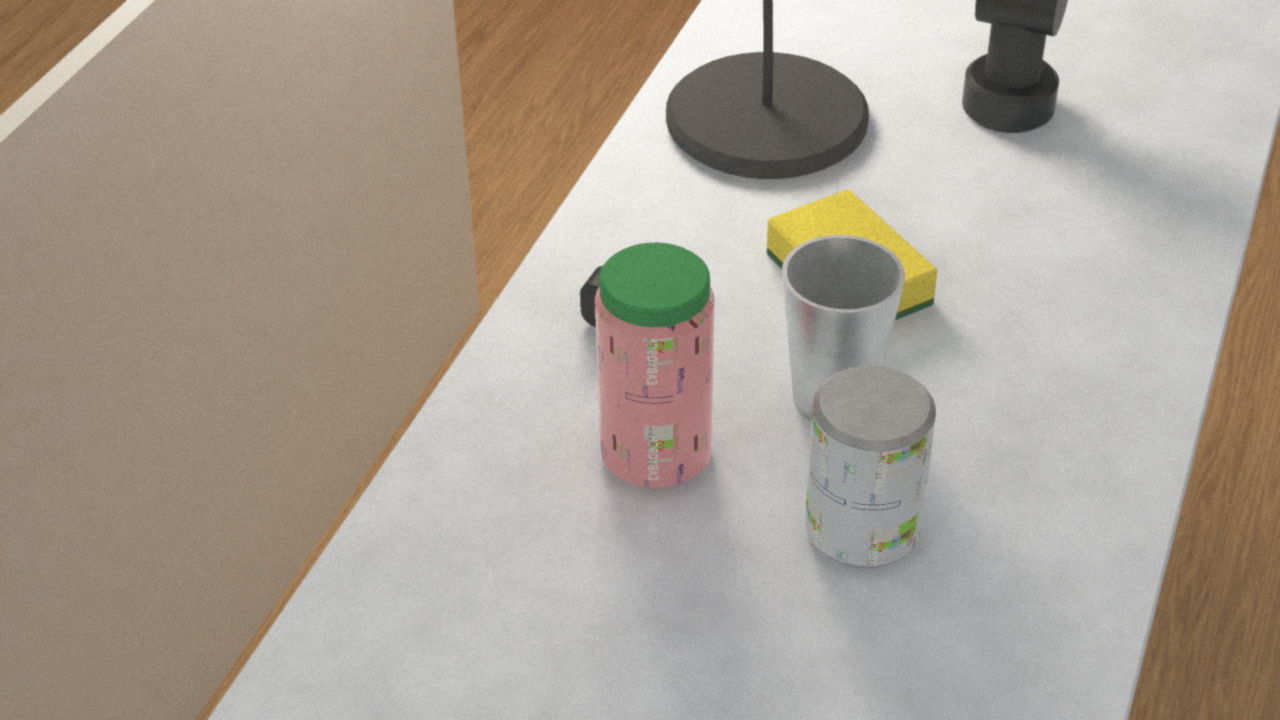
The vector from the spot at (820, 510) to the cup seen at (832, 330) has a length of 0.12m.
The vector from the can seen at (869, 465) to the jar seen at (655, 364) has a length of 0.14m.
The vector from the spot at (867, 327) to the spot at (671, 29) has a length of 1.65m.
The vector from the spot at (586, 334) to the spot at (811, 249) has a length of 0.19m.
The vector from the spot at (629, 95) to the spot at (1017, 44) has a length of 1.22m.
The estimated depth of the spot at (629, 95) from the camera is 2.69m.
